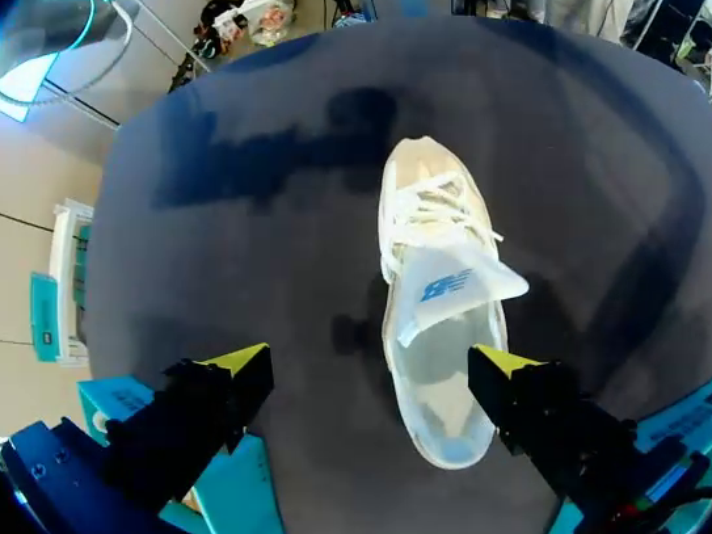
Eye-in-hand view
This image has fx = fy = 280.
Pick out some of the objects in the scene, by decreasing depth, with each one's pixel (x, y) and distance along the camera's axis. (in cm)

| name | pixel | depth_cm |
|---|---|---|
| clear plastic bag | [272, 26] | 144.3 |
| white sneaker | [446, 278] | 12.9 |

